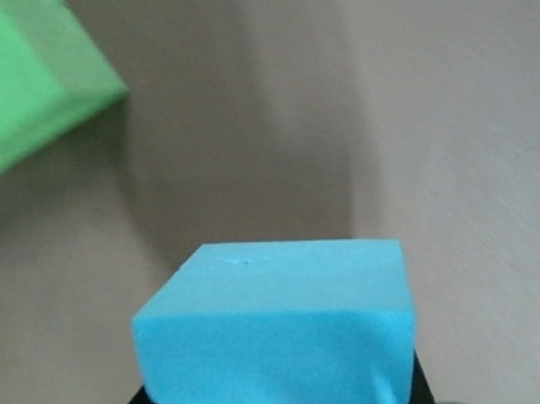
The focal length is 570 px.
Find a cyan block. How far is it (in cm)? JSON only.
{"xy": [275, 346], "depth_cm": 11.5}
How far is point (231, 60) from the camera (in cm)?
19.9
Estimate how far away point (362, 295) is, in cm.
12.2
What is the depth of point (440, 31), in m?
0.194
